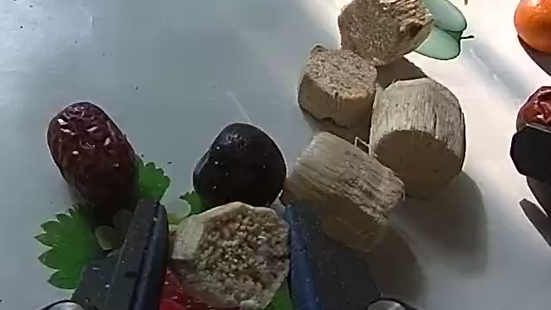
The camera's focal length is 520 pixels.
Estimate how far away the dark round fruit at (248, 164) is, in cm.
14.4
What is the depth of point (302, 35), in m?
0.213
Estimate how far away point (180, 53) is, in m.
0.195
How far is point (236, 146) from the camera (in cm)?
14.1
